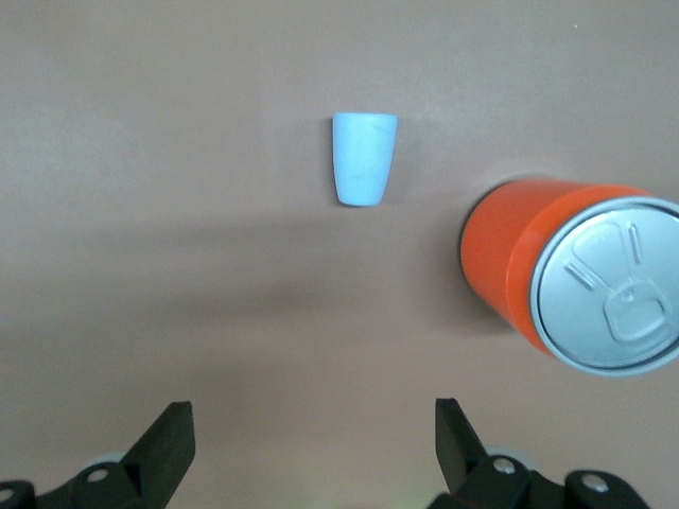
[request] How far back from the lens is the surface at <112, 337> in meters?
[reply] 0.602 m
[request] Estimate depth: the surface at <393, 287>. (in meters)
[reply] 0.576 m
[request] Quick check: how far is the surface at <393, 287> from the surface at <198, 181> in meters?
[reply] 0.301 m
[request] Estimate the camera's range to the surface at <208, 253>. (in meters)
[reply] 0.570 m
